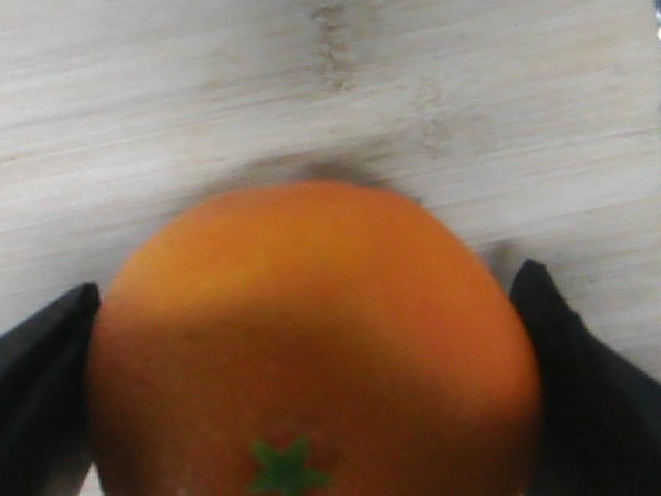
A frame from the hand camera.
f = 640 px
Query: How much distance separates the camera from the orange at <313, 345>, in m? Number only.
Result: 0.084
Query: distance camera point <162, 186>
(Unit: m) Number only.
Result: 0.141
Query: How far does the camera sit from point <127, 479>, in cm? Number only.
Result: 8.9
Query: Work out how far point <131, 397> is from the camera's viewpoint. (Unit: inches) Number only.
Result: 3.5
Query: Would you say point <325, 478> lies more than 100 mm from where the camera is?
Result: nope
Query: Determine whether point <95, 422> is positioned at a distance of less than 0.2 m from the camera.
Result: yep
